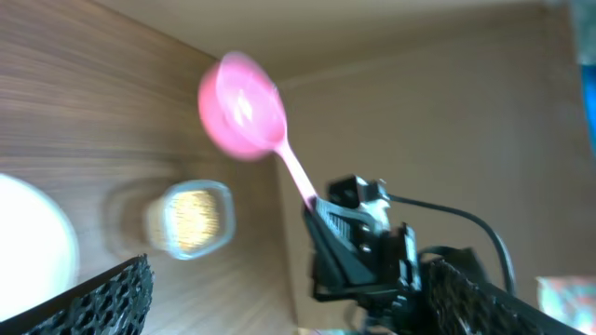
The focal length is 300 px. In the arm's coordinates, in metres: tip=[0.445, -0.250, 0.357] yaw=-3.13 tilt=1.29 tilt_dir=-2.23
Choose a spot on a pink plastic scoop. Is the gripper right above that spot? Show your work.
Pink plastic scoop: at (240, 106)
Going straight down, the gripper lands: left of the image
Error right in the image ≈ 0.058 m
Error up in the image ≈ 0.119 m
Image right, in the arm's axes = (cos(yaw), sin(yaw)) = (cos(-3.13), sin(-3.13)) = (-1.000, -0.012)
Image up, in the arm's axes = (-sin(yaw), cos(yaw)) = (0.012, -1.000)
Move = error right × image right + error up × image up = 0.058 × (-1.000, -0.012) + 0.119 × (0.012, -1.000) = (-0.057, -0.120) m
New position = tip + move = (0.445, -0.250) + (-0.057, -0.120) = (0.388, -0.370) m
Distance to move = √((-0.057)² + (-0.120)²) = 0.133 m
Lined up (within 0.02 m)? 0.133 ≥ 0.02, so no
